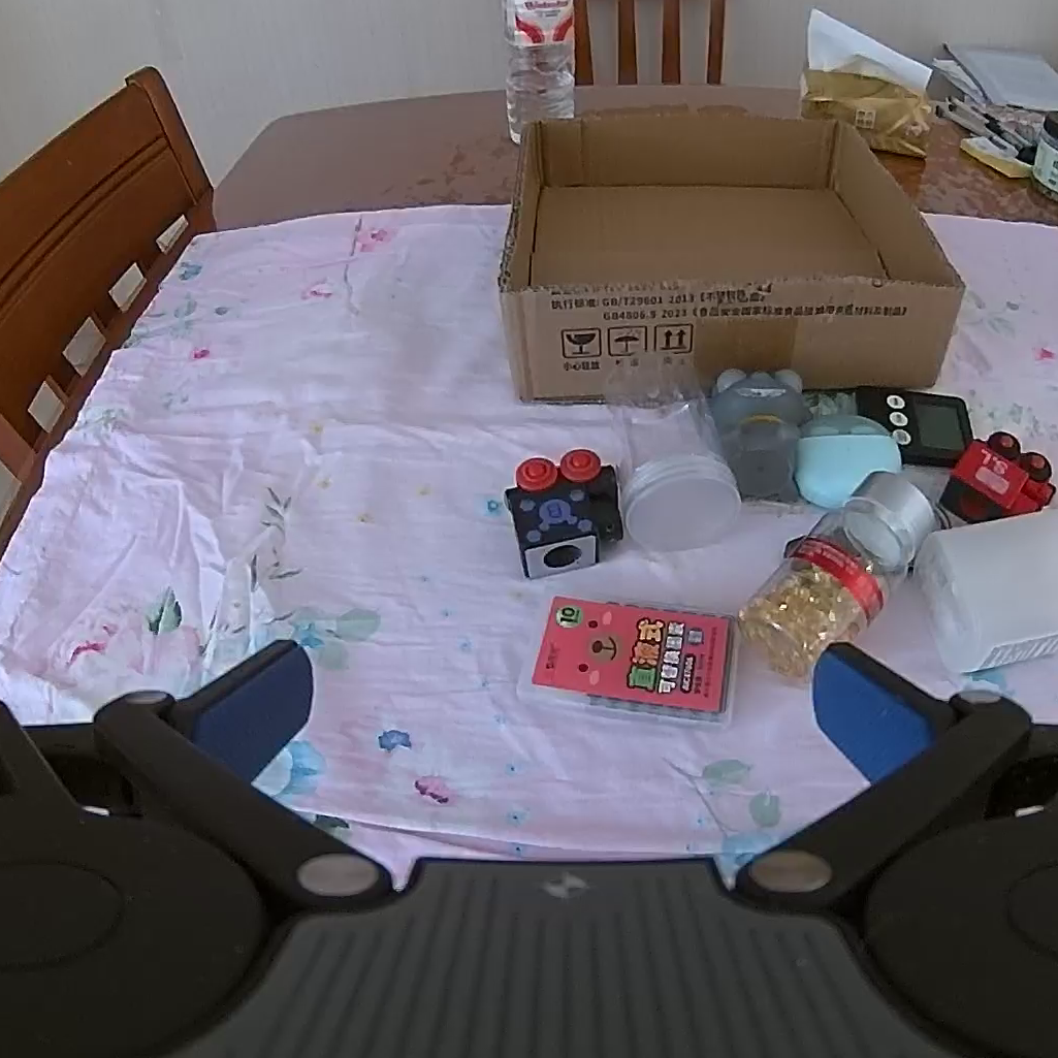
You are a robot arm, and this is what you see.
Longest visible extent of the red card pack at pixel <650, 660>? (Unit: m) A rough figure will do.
Around 0.08 m
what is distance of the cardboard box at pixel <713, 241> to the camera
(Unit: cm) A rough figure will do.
Around 52 cm
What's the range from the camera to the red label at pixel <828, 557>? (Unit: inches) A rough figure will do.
Around 11 in
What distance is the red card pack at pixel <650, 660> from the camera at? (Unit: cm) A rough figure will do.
Around 31 cm
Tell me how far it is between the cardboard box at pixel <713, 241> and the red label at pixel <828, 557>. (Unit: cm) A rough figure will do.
Around 30 cm
